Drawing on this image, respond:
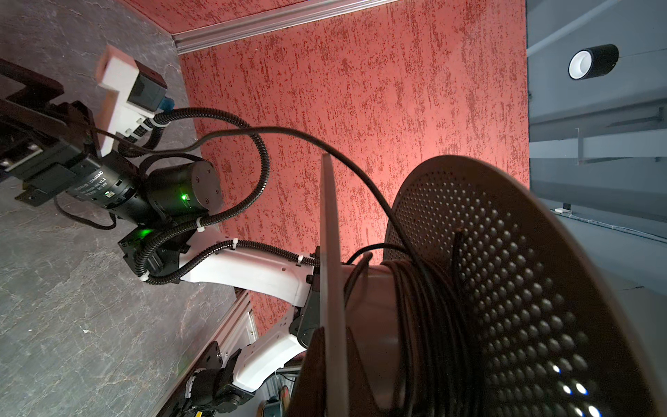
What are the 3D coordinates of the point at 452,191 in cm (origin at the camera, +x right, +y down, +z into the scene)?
(6.1, -0.7, 11.7)

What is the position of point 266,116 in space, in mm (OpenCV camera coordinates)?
(-193, -253, 703)

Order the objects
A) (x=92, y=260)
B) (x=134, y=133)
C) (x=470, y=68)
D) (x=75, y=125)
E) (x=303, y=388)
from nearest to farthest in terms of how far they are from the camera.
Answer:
(x=303, y=388)
(x=75, y=125)
(x=134, y=133)
(x=92, y=260)
(x=470, y=68)

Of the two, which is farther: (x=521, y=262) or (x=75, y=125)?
(x=75, y=125)

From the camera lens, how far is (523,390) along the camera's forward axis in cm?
7.7

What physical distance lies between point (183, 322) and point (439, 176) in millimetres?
602

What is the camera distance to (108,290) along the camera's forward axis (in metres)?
0.37

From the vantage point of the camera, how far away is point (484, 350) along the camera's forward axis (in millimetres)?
94

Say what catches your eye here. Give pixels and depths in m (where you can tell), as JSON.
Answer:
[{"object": "grey perforated spool", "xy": [505, 289], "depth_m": 0.084}, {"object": "thin black cable", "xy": [414, 289]}]

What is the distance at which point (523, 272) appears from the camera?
7.7cm

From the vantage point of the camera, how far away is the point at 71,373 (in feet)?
1.03

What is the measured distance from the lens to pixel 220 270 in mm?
325

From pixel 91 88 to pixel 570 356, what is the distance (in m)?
0.61

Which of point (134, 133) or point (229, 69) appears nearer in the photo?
point (134, 133)

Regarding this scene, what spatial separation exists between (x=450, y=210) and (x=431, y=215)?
1.8 cm

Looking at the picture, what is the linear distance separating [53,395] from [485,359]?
48.4 cm

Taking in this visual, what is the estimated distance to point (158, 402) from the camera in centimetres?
43.1

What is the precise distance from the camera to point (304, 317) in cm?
33.4
